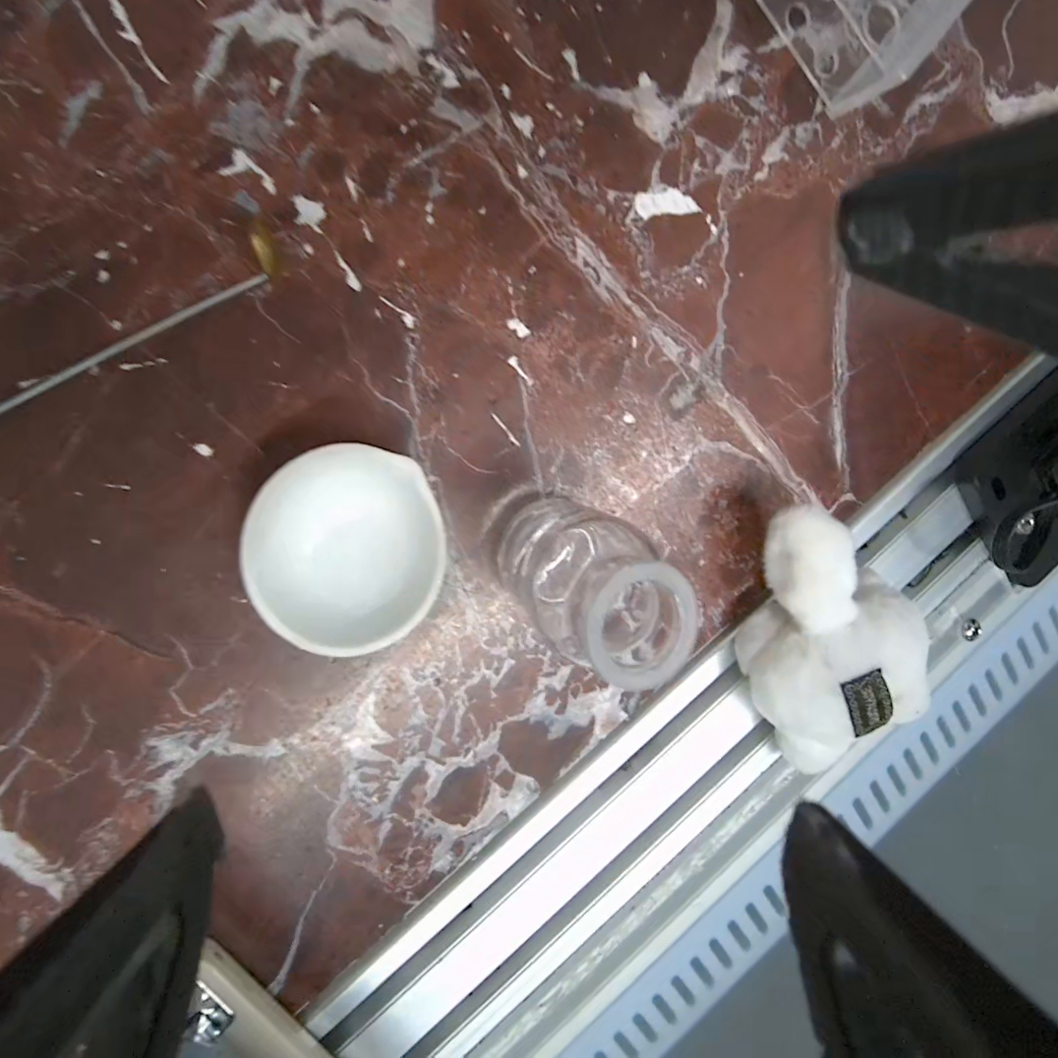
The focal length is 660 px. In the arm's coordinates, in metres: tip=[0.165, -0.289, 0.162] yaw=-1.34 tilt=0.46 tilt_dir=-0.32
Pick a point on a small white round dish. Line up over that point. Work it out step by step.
Small white round dish: pixel (340, 563)
Where the gripper would land: (388, 591)
Gap right in the image: about -0.015 m
Gap up in the image: about 0.009 m
Image right, in the arm's axes = (cos(yaw), sin(yaw)) = (cos(-1.34), sin(-1.34)) = (0.229, -0.973)
Image up, in the arm's axes = (-sin(yaw), cos(yaw)) = (0.973, 0.229)
Move = gap right * image right + gap up * image up = -0.015 * (0.229, -0.973) + 0.009 * (0.973, 0.229) = (0.005, 0.017) m
New position = tip + move = (0.165, -0.289) + (0.005, 0.017) = (0.170, -0.272) m
Distance to move = sqrt(0.005^2 + 0.017^2) = 0.018 m
Lined up to begin with (within 0.02 m)? 0.018 < 0.02, so yes
